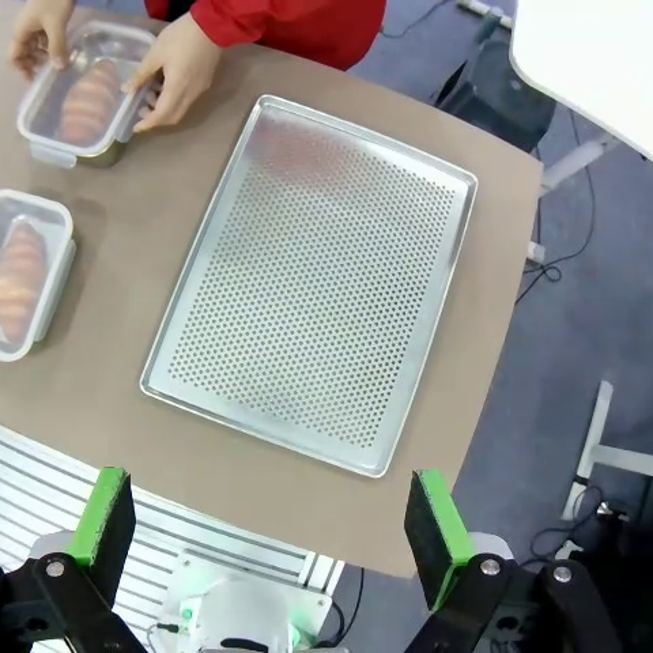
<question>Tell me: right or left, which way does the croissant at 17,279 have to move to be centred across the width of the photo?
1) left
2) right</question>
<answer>2</answer>
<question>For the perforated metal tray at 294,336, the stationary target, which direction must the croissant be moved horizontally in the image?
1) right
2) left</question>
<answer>1</answer>
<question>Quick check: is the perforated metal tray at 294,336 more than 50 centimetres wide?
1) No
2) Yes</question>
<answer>1</answer>
